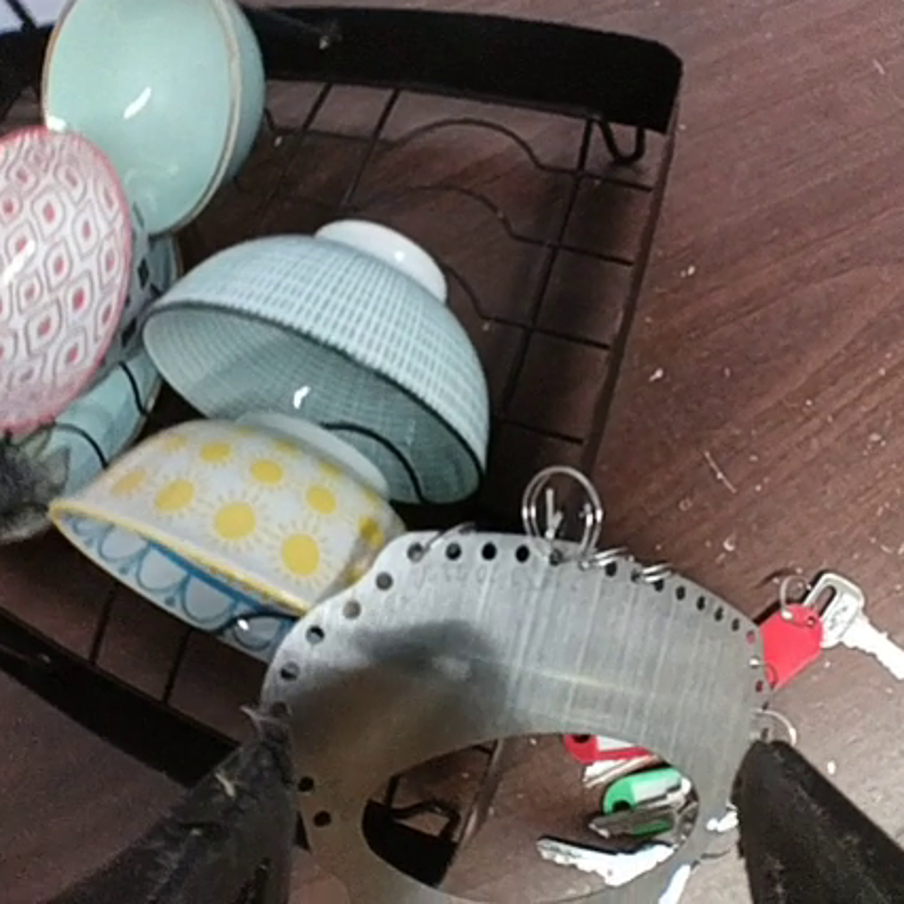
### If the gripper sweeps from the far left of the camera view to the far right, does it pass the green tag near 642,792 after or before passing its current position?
after

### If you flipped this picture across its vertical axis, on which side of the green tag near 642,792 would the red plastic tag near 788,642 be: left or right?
left

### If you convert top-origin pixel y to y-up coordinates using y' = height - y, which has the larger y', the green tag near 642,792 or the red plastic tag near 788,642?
the red plastic tag

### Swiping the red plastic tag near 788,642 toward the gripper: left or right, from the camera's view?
left

